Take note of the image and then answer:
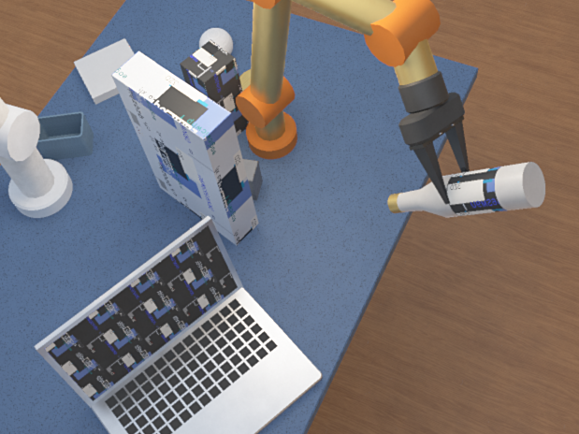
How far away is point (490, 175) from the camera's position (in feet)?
3.50

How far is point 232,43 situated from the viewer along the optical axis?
5.068 ft

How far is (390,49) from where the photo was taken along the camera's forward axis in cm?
105.6

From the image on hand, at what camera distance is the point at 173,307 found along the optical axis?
1222 millimetres

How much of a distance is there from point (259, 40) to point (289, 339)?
0.47 metres

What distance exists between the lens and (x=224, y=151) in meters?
1.15

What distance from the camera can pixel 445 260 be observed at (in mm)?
2002

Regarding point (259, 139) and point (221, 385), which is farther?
point (259, 139)

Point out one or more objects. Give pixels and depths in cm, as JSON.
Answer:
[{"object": "box", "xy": [102, 69], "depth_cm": 156.5}, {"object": "laptop", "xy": [180, 355], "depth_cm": 125.6}, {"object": "bottle", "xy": [478, 192], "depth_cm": 107.4}, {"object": "bin", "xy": [64, 129], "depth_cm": 149.9}]

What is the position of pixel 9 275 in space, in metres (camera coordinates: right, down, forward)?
(-0.491, 0.103, 1.372)

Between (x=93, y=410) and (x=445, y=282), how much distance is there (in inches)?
40.47

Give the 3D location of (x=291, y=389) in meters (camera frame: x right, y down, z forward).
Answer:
(0.003, 0.265, 1.214)

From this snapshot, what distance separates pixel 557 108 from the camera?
2201mm

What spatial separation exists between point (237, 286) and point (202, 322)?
81 mm

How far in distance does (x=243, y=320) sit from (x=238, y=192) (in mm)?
208

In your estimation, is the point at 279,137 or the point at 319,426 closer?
the point at 279,137

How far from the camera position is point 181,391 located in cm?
122.7
